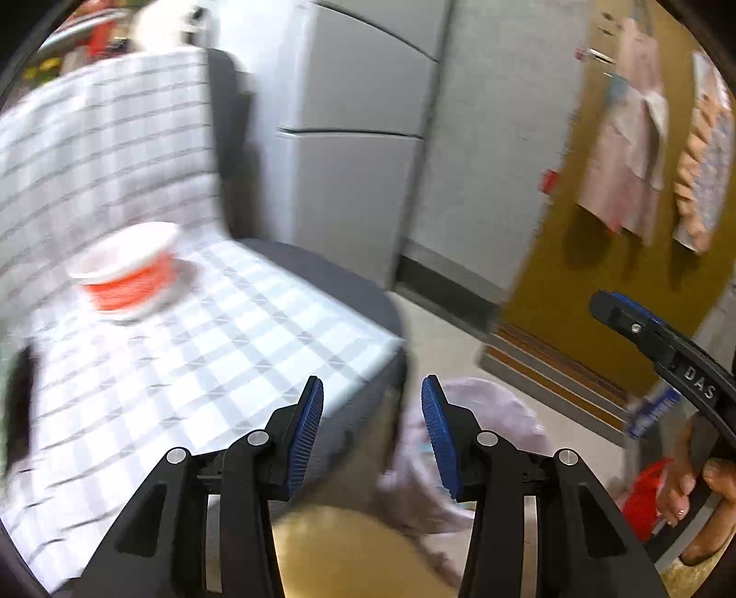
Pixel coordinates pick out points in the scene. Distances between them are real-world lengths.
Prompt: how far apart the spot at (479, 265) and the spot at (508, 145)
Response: Estimated: 434 millimeters.

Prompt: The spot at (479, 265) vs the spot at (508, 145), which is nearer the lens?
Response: The spot at (508, 145).

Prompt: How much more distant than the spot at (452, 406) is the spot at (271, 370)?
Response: The spot at (271, 370) is farther by 124 millimeters.

